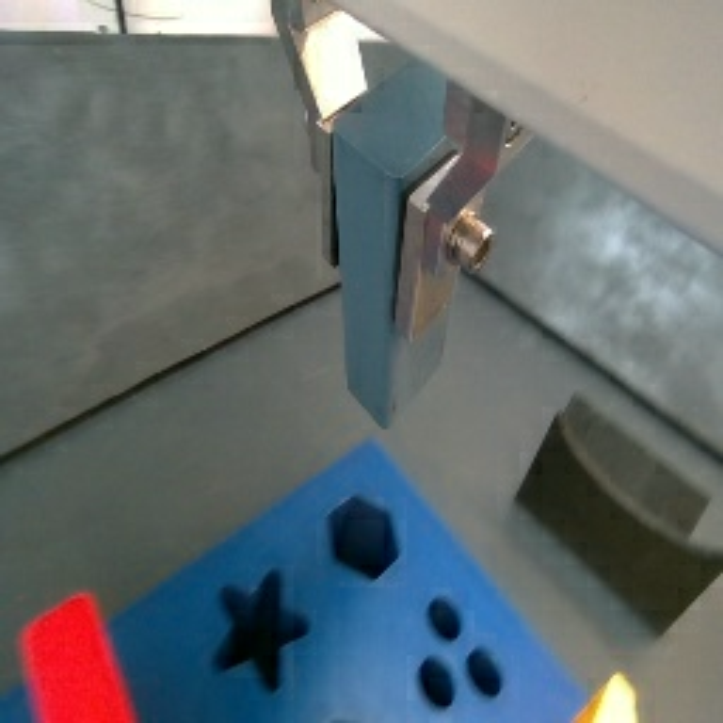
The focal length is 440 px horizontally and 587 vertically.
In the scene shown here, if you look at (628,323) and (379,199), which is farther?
(628,323)

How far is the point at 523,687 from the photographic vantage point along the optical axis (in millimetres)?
218

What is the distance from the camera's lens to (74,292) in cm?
32.0

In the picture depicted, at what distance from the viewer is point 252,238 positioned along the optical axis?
42.7cm

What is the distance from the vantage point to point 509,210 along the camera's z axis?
58.4 centimetres

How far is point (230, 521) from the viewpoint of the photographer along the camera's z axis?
299 mm

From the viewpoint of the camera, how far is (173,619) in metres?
0.20

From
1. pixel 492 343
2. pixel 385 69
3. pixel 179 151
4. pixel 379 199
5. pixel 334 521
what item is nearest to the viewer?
pixel 379 199

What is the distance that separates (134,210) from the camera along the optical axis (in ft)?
1.16

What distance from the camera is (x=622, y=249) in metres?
0.53

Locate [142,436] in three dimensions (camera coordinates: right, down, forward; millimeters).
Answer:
(-156, 40, 326)

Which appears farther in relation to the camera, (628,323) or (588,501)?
(628,323)

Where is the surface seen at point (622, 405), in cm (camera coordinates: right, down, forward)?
(29.7, 3.4, 48.3)

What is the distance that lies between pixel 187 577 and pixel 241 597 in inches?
1.08

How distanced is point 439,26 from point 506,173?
0.58m

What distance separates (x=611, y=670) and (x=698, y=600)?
110 mm

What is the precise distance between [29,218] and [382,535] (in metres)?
0.29

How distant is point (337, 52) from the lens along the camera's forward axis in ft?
0.41

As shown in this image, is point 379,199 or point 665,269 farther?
point 665,269

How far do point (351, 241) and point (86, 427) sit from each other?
27.1 cm

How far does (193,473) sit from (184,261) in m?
0.14

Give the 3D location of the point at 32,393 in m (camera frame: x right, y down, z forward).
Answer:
(-0.219, 0.015, 0.299)

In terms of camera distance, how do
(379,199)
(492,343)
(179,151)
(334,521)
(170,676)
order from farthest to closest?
(492,343) > (179,151) > (334,521) > (170,676) > (379,199)
